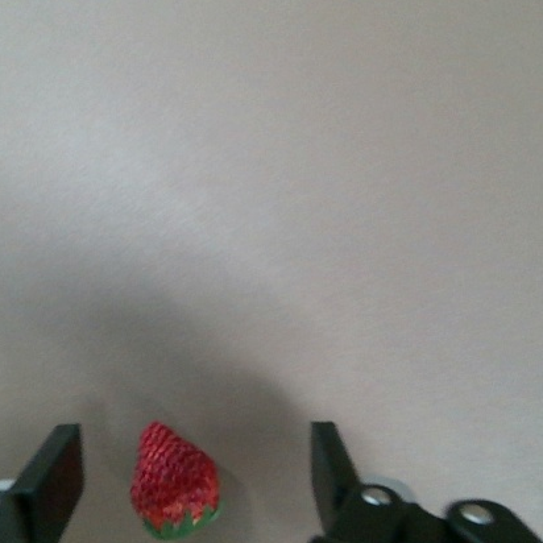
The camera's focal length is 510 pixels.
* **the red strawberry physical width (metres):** 0.03
